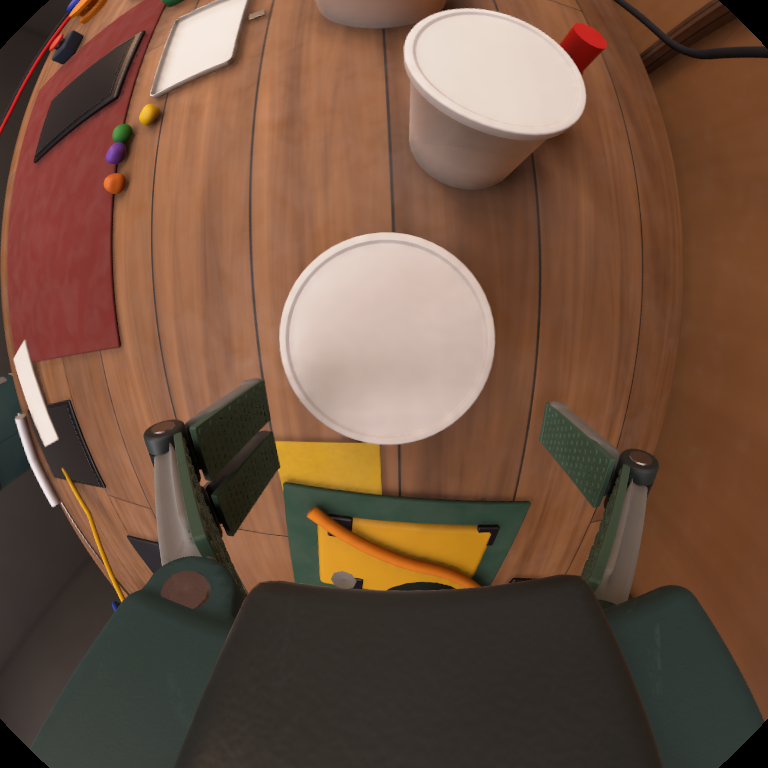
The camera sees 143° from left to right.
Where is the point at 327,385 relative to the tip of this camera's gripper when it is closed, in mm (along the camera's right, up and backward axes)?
(-52, 23, -34)

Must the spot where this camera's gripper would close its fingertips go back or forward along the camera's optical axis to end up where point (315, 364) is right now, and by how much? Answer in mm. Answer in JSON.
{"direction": "forward", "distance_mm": 30}

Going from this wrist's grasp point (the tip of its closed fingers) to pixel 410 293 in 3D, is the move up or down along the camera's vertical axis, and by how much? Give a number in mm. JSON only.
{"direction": "up", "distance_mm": 81}

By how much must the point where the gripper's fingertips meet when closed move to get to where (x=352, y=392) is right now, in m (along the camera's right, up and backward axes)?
(-0.035, 0.019, -0.034)

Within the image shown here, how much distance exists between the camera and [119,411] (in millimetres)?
333

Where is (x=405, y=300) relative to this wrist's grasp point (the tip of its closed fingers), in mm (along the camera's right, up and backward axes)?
(0, 77, -14)

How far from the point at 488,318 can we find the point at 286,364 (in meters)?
0.137

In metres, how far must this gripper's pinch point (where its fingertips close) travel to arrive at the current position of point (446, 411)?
0.046

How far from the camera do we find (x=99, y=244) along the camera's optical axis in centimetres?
25.3

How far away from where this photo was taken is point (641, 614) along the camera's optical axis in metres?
0.026

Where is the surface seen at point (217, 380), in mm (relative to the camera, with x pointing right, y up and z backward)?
(-185, 4, -307)

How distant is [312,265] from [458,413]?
0.453 ft

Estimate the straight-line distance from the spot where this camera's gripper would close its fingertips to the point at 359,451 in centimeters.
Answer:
15.5

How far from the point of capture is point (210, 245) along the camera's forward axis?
262 millimetres

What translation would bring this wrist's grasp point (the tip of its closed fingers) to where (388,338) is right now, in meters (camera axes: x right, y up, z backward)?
(-0.011, 0.053, -0.022)

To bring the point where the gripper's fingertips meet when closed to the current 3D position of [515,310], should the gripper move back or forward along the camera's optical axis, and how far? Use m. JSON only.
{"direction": "forward", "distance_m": 0.094}

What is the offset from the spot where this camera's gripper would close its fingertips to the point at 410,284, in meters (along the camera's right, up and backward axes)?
(0.003, 0.086, -0.010)

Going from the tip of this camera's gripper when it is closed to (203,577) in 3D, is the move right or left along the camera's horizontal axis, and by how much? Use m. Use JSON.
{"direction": "left", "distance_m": 0.046}

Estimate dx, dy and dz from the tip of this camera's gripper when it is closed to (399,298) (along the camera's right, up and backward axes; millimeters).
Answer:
(-4, 78, -13)

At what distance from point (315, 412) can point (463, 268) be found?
0.454 feet
